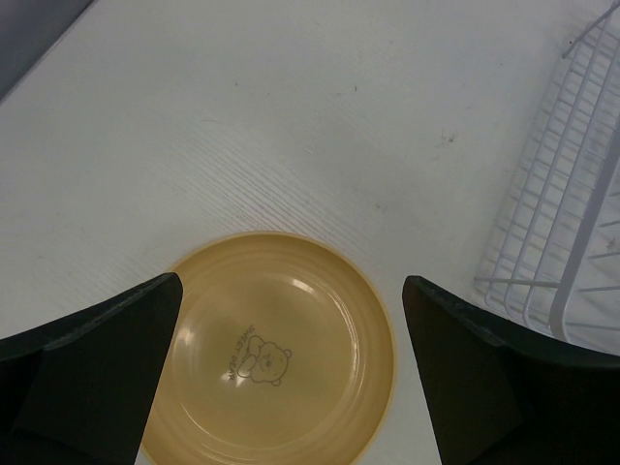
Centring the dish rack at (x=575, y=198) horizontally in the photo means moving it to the left.
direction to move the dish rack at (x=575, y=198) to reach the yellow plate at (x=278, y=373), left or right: left
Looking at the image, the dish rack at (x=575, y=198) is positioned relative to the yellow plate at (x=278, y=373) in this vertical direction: up.
